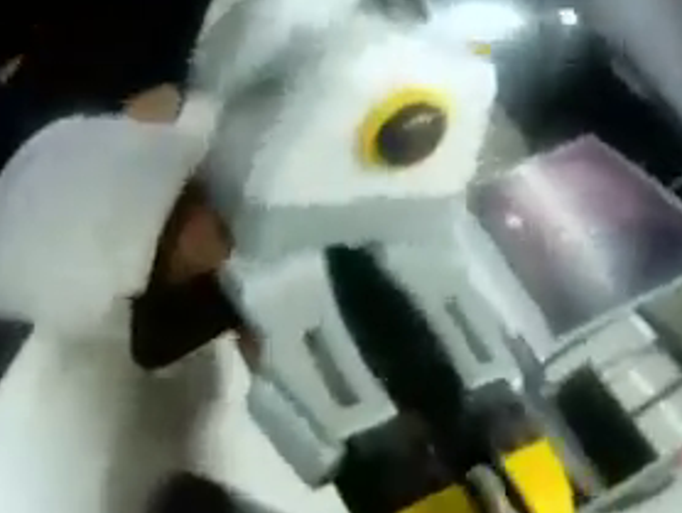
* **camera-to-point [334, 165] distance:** 5.5 inches
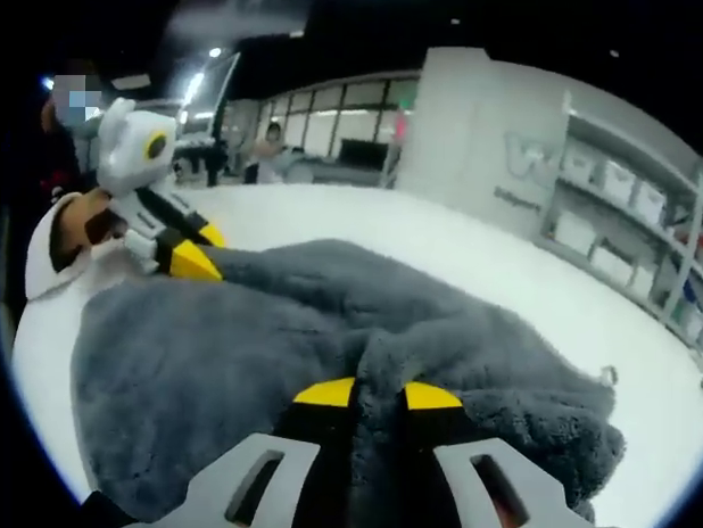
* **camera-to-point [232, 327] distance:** 4.9 inches
